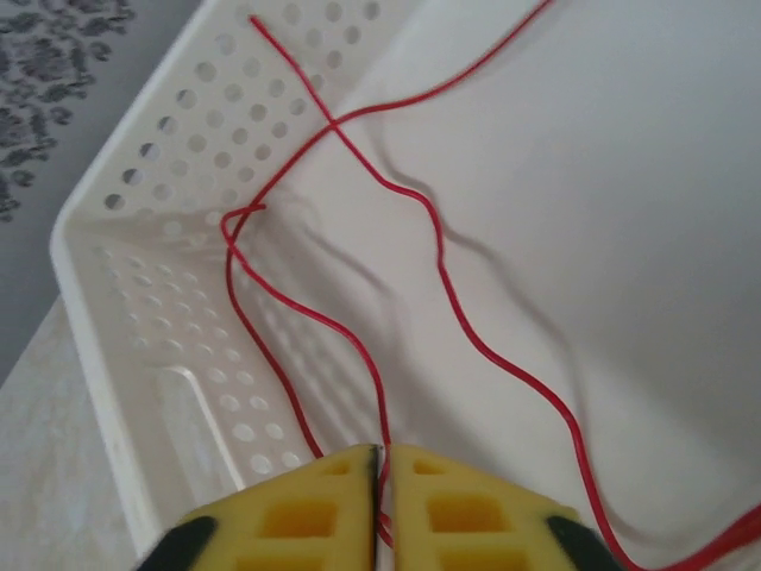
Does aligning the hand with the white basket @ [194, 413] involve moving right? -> nope
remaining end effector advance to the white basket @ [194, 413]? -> About 2.6 inches.
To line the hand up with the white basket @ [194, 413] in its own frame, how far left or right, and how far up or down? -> Left 2.7 inches and down 1.7 inches.
